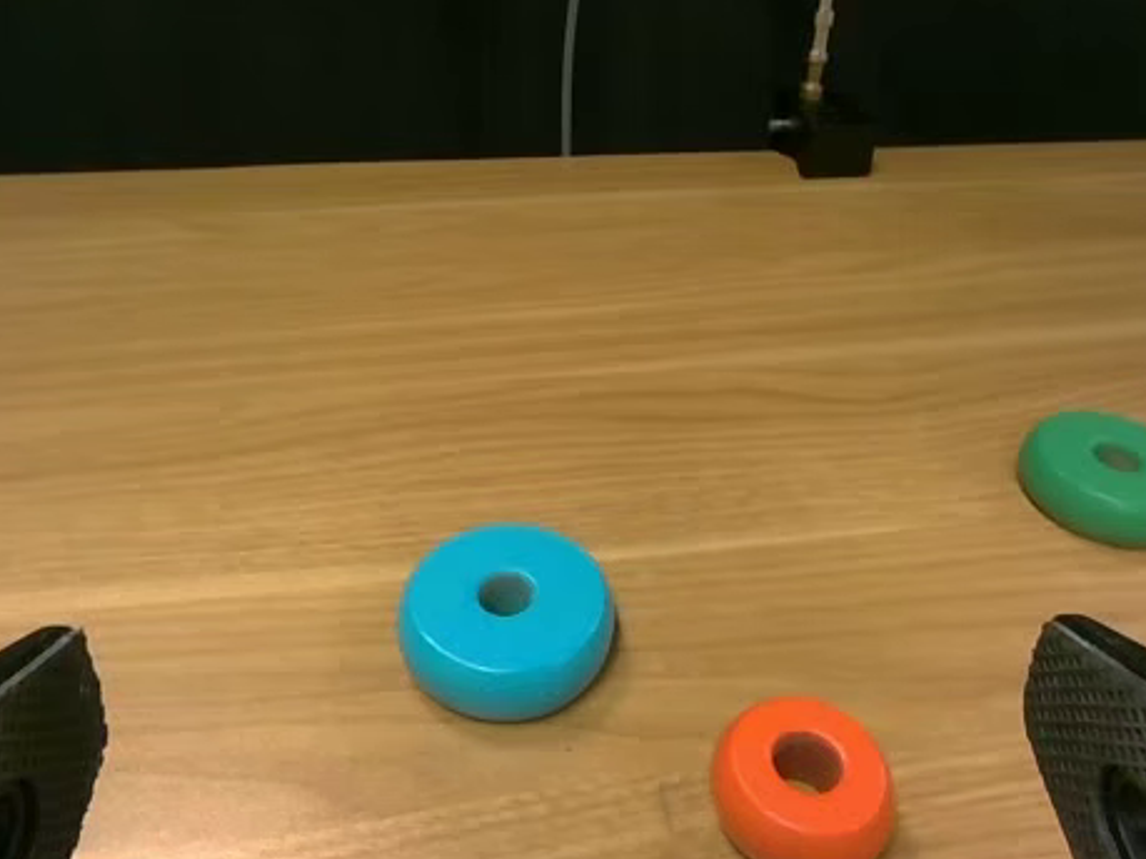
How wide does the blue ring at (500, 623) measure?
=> 5.9 cm.
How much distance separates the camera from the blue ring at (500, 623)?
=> 26.6 cm.
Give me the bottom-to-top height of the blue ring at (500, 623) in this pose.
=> 2.0 cm.
